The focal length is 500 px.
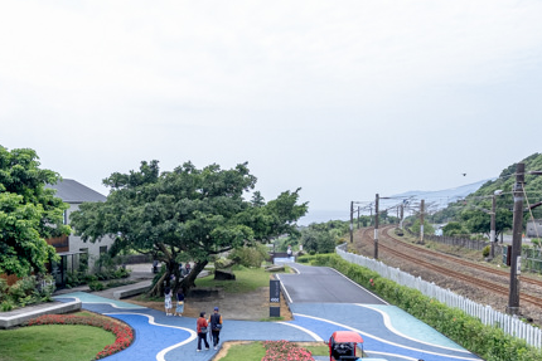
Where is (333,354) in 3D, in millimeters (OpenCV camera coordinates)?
(1747, 5334, 15373)

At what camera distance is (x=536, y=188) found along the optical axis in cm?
8504

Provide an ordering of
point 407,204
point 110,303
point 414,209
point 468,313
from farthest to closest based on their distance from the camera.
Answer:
point 414,209 > point 407,204 > point 110,303 > point 468,313

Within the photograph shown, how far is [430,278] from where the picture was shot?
37.5m

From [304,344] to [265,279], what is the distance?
20.5 meters

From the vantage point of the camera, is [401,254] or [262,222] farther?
[401,254]

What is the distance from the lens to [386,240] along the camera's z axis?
7602cm

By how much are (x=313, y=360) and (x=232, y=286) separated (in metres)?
19.9

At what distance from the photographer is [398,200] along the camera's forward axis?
51277 millimetres

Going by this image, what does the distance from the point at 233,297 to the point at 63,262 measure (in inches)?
463

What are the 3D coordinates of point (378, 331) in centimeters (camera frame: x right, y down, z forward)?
(469, 702, 2357)

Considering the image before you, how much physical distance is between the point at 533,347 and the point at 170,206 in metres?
17.1

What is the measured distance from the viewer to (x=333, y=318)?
85.9ft

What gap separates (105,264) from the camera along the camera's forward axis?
3069 centimetres

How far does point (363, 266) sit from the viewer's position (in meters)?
42.0

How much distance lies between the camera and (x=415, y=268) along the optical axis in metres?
43.7

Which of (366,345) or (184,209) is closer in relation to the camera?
(366,345)

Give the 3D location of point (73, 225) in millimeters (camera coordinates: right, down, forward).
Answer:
(-11163, 2625, 26407)

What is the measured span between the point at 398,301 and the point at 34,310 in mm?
19811

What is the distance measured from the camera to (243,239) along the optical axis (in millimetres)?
25832

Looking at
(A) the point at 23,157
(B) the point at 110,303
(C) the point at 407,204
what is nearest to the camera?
(A) the point at 23,157

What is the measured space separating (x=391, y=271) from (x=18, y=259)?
26.6 m

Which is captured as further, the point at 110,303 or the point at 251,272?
the point at 251,272
